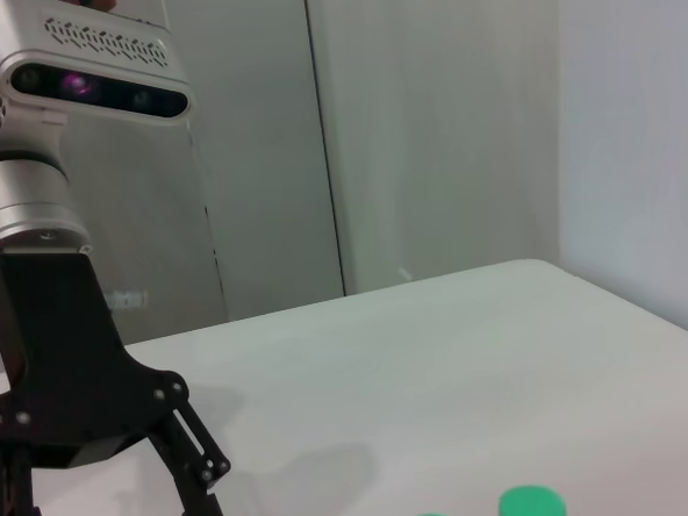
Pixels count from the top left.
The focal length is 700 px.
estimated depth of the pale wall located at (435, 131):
50 inches
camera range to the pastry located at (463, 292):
no pastry in this image
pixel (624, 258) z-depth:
26 inches
